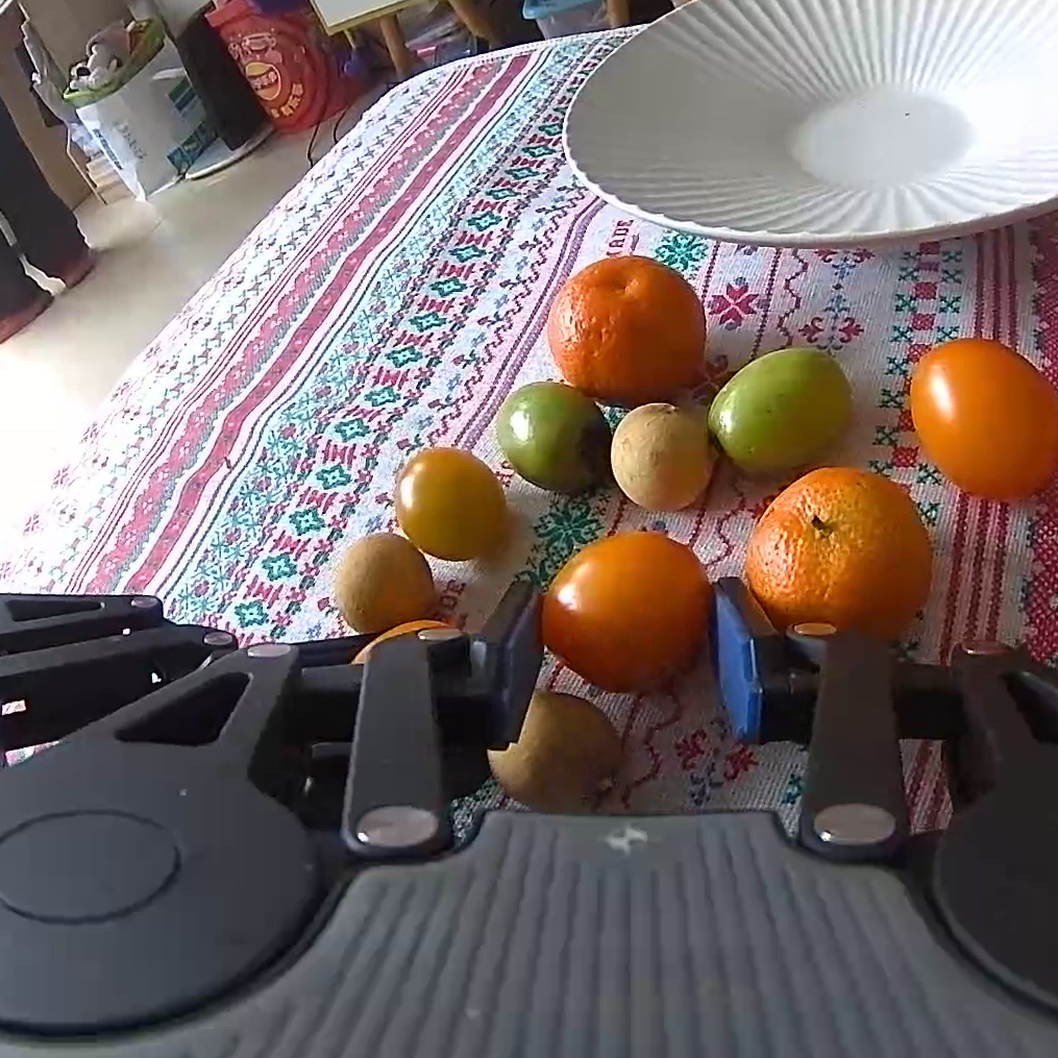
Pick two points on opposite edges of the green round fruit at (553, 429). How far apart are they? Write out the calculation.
Real span ≈ 2.8 cm
Opposite edges: (553, 382), (553, 491)
Apparent span = 491 - 382 = 109 px
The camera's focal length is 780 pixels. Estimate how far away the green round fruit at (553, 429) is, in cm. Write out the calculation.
Depth = focal length * real span / apparent span = 780 * 2.8 / 109 = 20.0 cm
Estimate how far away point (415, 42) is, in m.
1.274
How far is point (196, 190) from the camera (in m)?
1.538
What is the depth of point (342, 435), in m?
0.246
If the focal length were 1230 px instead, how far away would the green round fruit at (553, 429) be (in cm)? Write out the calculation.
Depth = focal length * real span / apparent span = 1230 * 2.8 / 109 = 31.6 cm
